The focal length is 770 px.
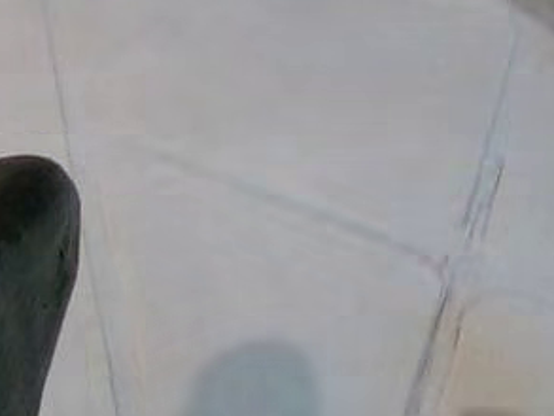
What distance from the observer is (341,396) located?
13.3 centimetres

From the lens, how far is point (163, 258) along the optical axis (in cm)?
15.9

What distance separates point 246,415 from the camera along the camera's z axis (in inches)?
5.15

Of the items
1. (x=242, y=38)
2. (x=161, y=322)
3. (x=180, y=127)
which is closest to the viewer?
(x=161, y=322)

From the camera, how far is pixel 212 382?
0.445 ft

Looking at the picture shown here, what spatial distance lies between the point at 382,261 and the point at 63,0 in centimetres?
16.0

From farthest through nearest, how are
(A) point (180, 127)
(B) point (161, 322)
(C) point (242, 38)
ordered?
1. (C) point (242, 38)
2. (A) point (180, 127)
3. (B) point (161, 322)

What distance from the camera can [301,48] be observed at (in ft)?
0.743

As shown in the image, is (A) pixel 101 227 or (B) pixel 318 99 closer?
(A) pixel 101 227

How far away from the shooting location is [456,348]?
0.460ft

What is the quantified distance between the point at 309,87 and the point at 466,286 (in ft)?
0.263

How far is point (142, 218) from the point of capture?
0.169 metres

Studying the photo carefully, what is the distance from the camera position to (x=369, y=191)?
0.573ft

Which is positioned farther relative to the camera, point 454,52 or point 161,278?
point 454,52

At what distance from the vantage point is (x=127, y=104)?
0.205 meters

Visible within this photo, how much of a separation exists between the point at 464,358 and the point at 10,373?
0.086 metres

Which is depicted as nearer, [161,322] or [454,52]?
[161,322]

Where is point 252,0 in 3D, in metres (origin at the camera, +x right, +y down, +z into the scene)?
(-0.008, -0.069, 0.253)

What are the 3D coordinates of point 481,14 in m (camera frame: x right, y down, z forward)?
(0.065, -0.061, 0.240)

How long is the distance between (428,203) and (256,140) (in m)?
0.046

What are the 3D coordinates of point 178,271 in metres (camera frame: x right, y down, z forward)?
(-0.020, 0.013, 0.156)

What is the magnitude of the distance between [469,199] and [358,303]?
41 millimetres

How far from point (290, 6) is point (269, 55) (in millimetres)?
33
